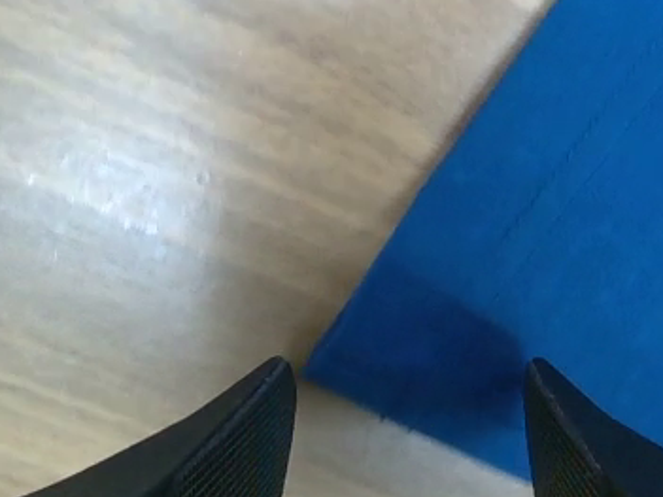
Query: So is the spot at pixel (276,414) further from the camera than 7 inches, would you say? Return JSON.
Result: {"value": false}
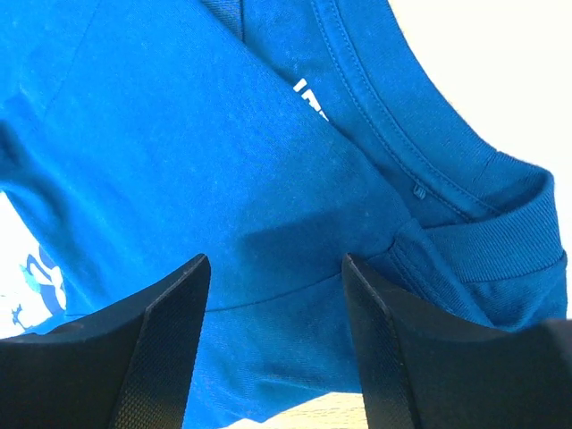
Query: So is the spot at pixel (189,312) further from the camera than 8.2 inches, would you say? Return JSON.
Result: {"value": false}
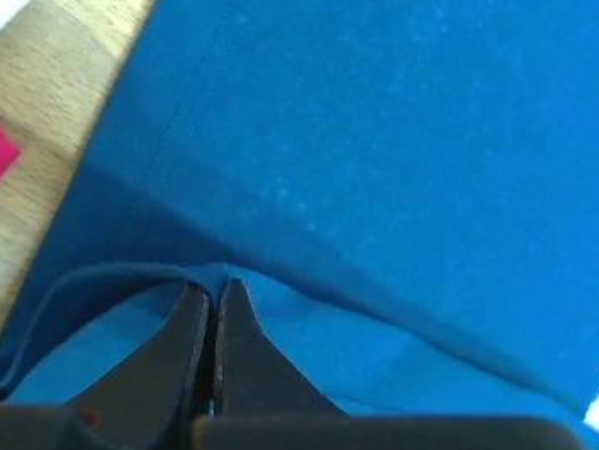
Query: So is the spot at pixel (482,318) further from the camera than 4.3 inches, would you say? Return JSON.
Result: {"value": true}
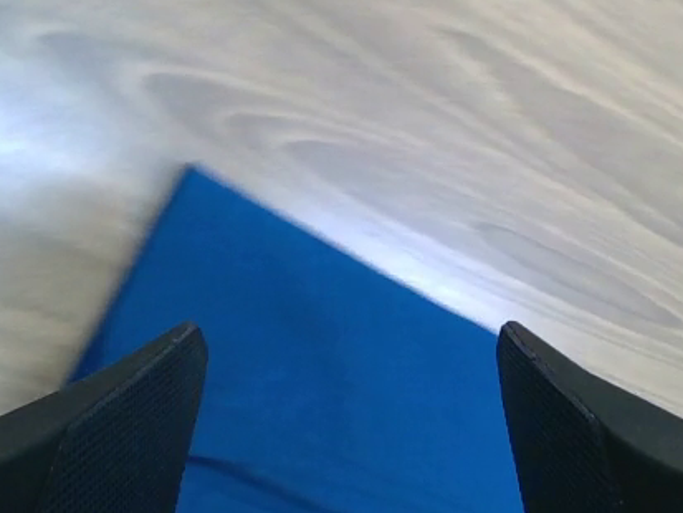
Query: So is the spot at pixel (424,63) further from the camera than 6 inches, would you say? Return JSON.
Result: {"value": true}
